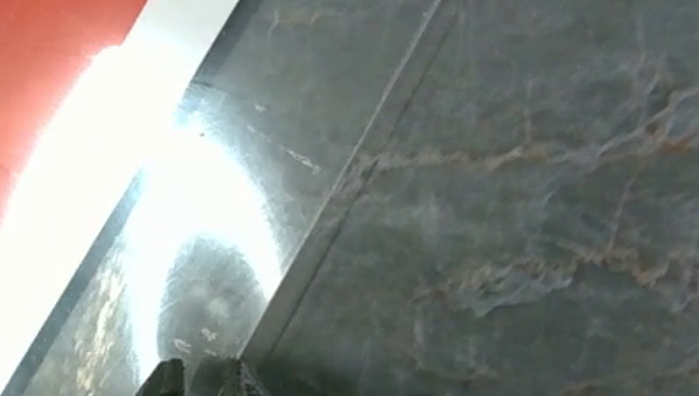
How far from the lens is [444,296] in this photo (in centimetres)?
14.1

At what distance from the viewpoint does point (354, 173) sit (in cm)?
14.6

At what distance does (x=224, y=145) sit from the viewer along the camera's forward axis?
0.496 ft

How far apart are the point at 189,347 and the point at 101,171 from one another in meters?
0.041

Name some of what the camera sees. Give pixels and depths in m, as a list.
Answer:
- white strip [81, 198]: 0.154 m

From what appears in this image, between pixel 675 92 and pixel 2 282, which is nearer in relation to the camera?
pixel 675 92

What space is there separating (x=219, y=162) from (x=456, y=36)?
1.94 inches

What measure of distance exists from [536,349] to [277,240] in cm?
5.1

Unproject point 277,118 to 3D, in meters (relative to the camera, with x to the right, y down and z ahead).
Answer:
(-0.014, -0.015, 0.149)

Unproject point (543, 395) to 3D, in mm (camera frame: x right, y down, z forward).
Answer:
(33, 35, 137)

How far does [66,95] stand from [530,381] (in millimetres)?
106

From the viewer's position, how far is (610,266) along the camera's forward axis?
136mm

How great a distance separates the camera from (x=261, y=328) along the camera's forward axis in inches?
5.84

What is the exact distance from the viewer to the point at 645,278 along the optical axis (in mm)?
135

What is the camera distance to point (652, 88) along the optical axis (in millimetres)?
136

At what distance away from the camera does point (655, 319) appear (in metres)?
0.134
